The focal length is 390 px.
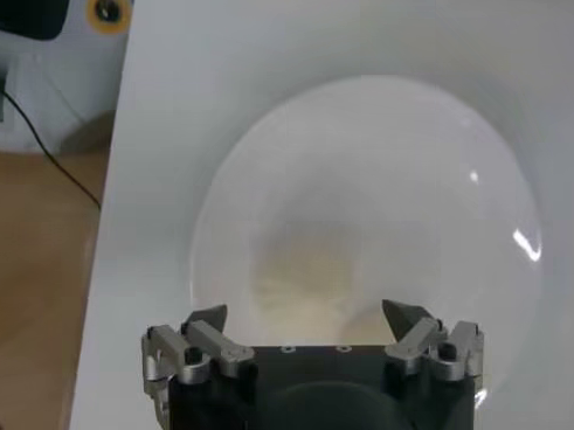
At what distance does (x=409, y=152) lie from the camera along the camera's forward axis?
336 mm

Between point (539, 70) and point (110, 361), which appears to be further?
point (539, 70)

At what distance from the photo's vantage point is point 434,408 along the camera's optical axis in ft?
0.433

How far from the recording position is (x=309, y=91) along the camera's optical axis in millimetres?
327

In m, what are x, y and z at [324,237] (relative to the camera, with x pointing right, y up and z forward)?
(0.032, -0.020, 0.329)

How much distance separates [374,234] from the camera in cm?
33.7

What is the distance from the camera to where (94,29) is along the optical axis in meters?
0.752

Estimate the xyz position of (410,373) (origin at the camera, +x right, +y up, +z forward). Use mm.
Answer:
(48, -61, 147)

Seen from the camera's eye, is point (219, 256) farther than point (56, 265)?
No

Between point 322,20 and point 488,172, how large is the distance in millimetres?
198

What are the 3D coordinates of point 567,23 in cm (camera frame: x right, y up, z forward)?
(27.4, 18.7, 37.4)

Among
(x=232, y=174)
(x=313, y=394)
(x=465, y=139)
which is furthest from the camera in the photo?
(x=465, y=139)

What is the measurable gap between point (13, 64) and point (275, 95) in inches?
26.47

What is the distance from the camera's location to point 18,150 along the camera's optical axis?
789mm

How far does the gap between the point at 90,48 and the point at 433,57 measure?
684 millimetres

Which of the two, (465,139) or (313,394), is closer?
(313,394)

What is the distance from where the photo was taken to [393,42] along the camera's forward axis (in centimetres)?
34.2

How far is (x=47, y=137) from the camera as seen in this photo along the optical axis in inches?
30.60

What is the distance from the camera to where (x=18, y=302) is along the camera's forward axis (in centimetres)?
92.0

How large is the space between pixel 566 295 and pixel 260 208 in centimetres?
32.4

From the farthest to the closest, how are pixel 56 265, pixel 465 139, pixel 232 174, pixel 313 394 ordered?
pixel 56 265, pixel 465 139, pixel 232 174, pixel 313 394

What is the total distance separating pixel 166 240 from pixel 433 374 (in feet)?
0.747

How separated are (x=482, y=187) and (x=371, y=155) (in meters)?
0.109
